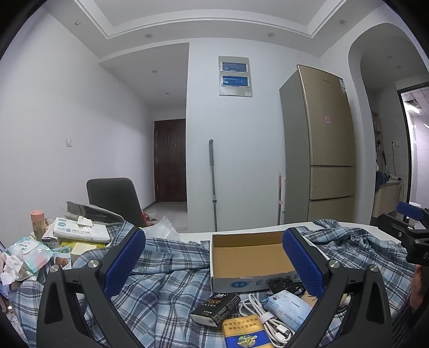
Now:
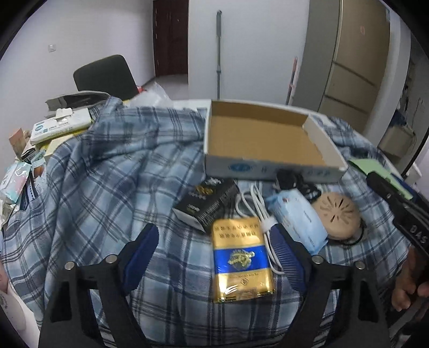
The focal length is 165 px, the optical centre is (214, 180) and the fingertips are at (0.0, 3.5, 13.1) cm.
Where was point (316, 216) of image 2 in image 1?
[304, 302]
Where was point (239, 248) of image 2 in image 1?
[245, 334]
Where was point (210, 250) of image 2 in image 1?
[222, 340]
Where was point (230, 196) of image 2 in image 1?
[234, 304]
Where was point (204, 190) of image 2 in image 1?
[214, 301]
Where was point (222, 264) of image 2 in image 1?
[232, 345]
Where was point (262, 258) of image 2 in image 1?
[264, 338]
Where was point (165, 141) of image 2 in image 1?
[178, 268]
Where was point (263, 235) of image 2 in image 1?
[263, 324]
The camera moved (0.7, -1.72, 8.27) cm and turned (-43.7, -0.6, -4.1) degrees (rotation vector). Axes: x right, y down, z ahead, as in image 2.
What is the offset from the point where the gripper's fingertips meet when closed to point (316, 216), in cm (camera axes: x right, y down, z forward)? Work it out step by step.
In image 1: (304, 302)
Lens distortion: too large to triangulate
Estimated depth ≈ 16.1 cm
Right of the camera ≈ 11.8 cm
Down from the camera ≈ 4.1 cm
From the fingertips = (right, down, depth) − fingertips = (11.8, 4.1, 16.1) − (0.0, 3.5, 13.1) = (11.8, 0.6, 3.0) cm
Would the fingertips close on that exact spot? no
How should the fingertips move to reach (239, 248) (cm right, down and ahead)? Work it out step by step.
In image 1: (245, 334)
Lens distortion: too large to triangulate
Estimated depth ≈ 14.8 cm
Right of the camera ≈ 2.4 cm
Down from the camera ≈ 6.5 cm
From the fingertips = (right, down, depth) − fingertips = (2.4, 6.5, 14.8) − (0.0, 3.5, 13.1) = (2.4, 3.0, 1.7) cm
Would the fingertips close on that exact spot? no
